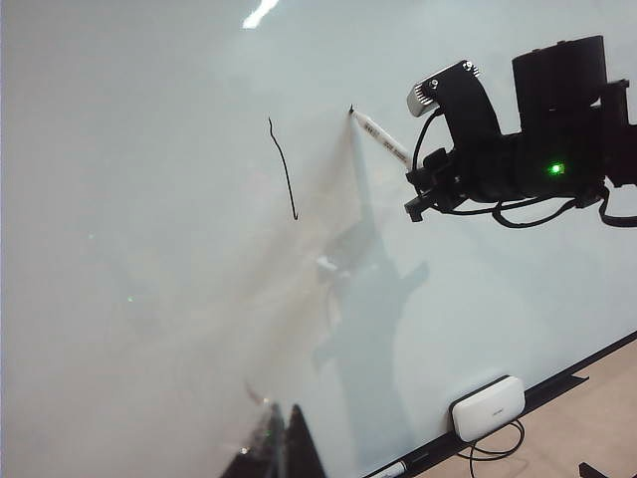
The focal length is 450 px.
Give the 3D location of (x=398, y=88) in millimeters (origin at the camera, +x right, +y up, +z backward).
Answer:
(91, 194, -578)

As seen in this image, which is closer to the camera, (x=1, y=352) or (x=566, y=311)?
(x=1, y=352)

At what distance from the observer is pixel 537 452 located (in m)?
1.492

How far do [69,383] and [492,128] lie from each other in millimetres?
496

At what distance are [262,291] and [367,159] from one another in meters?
0.212

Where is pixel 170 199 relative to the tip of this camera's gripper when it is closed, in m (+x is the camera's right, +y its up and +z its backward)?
(-0.160, 0.082, -0.395)

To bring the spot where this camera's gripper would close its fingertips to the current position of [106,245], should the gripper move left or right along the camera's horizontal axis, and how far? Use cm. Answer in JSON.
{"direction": "left", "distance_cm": 22.0}

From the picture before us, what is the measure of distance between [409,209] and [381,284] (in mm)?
221

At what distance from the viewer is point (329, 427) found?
2.025ft

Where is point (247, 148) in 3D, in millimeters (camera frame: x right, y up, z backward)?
(-91, 104, -514)

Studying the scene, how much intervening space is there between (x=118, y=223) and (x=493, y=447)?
4.999 ft

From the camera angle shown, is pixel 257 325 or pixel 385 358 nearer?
pixel 257 325

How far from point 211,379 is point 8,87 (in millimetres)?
367

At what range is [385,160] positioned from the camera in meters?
0.588

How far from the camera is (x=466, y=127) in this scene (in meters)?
0.406

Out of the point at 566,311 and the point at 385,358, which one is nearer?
the point at 385,358

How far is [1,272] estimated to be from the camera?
1.436 feet

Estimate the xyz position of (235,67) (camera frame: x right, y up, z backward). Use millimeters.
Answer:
(-100, 189, -494)

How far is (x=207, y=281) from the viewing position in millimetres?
521

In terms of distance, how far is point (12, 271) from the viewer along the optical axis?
0.442 meters

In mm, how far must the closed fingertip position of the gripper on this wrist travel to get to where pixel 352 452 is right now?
605

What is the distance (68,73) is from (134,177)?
0.112 meters

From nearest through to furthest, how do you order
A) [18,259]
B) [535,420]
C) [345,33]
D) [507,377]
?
[18,259] → [345,33] → [507,377] → [535,420]

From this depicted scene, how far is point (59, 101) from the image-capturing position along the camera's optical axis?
17.08 inches

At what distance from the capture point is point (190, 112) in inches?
19.03

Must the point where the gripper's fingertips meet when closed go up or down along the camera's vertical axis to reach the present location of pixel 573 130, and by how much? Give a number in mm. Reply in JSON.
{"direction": "up", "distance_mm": 117}

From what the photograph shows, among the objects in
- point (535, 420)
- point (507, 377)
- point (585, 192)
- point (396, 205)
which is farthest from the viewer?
point (535, 420)
